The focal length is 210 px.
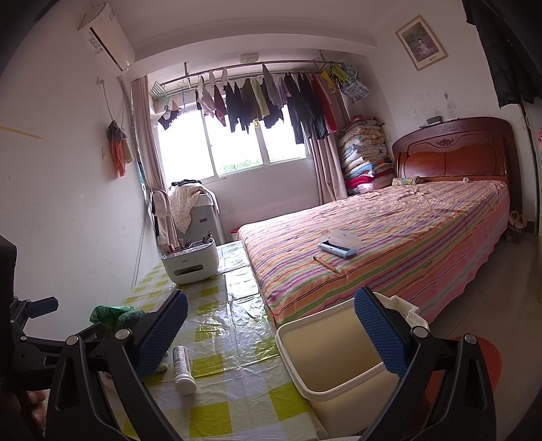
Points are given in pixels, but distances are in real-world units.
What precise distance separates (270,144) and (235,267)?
8.745 ft

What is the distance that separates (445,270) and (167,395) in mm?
894

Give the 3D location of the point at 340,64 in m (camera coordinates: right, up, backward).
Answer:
(0.992, 2.391, -2.157)

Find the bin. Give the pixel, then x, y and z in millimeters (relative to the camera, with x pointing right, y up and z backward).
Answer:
[325,343], at (98, -203, -331)

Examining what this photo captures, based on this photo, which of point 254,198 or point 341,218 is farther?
point 254,198

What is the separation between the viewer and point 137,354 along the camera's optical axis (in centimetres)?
6.0

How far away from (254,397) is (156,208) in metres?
1.82

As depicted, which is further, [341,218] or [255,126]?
[255,126]

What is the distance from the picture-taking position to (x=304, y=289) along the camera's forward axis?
0.49 metres

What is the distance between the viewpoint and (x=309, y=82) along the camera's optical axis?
2.30 metres

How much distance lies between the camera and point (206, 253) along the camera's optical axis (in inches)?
26.66

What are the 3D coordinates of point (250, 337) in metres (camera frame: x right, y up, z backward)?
(-0.037, -0.194, -0.346)

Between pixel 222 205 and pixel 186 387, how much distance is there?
110.49 inches

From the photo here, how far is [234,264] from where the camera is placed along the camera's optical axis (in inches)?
31.62

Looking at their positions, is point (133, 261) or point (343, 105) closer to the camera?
point (133, 261)

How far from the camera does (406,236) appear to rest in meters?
0.59

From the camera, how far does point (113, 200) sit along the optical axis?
1.09 meters

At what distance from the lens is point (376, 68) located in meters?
1.89
